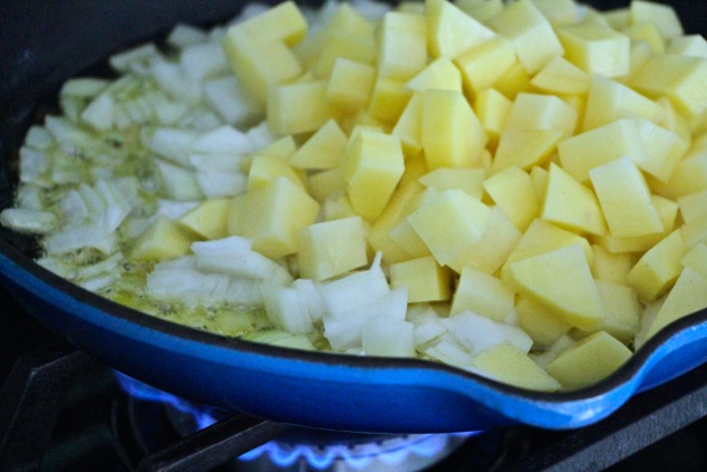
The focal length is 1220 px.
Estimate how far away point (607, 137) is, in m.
0.305
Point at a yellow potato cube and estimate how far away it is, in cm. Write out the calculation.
Pixel: (562, 288)
Edge pixels: (523, 259), (604, 315)
Apparent size = √((604 - 523)² + (315 - 259)²) = 98 px
Real size ≈ 2.3 cm
Distance = focal length · real size / apparent size = 1220 · 2.3 / 98 = 28.6 cm
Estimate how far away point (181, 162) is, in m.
0.349
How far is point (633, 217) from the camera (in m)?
0.298
